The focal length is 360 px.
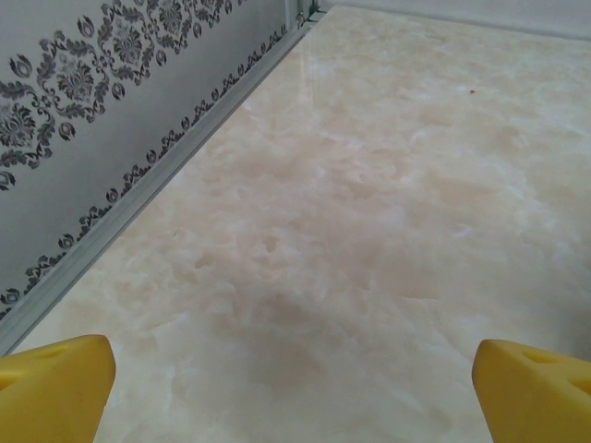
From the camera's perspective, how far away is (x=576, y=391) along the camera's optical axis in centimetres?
6.6

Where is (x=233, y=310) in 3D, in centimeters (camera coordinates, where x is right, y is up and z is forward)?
(-3.6, -5.5, 23.2)

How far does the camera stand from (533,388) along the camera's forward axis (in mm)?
73

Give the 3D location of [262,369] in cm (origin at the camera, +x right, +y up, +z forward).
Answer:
(-1.5, -8.4, 20.9)

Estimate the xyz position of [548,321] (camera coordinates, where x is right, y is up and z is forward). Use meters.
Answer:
(0.153, -0.058, 0.213)

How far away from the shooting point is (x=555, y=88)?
1.128ft

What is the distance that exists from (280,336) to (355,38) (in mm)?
366

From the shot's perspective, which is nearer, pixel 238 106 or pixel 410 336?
pixel 410 336

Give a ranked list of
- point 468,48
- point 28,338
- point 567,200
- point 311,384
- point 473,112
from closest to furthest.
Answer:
point 311,384 < point 28,338 < point 567,200 < point 473,112 < point 468,48

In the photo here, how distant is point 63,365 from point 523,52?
0.480m

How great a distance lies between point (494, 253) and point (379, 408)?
130 millimetres

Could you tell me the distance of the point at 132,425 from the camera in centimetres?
19.6

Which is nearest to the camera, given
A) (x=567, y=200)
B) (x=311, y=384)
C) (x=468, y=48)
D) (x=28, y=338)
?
(x=311, y=384)

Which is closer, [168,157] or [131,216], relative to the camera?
[131,216]

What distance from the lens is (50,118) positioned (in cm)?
27.4

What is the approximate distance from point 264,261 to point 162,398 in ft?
0.339

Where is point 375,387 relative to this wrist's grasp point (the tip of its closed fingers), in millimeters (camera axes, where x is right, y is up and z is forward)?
(46, -55, 105)

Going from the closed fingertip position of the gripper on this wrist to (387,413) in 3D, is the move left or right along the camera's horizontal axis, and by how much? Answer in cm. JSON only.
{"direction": "right", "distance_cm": 5.1}

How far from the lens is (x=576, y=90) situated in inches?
13.37

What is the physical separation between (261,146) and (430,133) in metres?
0.150

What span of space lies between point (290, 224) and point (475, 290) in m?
0.131

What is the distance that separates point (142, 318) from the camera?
23.3cm

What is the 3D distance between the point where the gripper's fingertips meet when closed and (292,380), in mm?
123

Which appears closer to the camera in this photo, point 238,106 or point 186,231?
point 186,231

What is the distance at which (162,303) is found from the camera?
239 mm

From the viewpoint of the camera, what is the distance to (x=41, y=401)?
0.228 feet

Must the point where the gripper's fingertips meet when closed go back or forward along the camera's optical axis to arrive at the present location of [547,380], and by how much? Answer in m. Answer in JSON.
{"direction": "back", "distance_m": 0.024}
